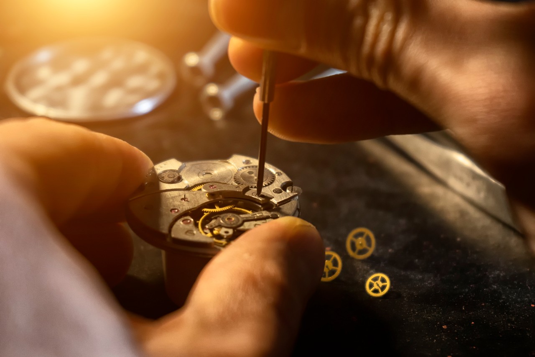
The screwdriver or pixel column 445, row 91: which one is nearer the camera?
Pixel column 445, row 91.
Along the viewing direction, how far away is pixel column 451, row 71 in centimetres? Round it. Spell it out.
Thirteen centimetres.
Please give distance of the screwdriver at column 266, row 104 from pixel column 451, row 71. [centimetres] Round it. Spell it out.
Four centimetres.
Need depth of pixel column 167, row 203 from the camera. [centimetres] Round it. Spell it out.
Fifteen centimetres.
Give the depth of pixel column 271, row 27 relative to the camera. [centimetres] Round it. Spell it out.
Thirteen centimetres.
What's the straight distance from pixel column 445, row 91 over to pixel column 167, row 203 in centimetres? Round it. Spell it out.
Five centimetres.
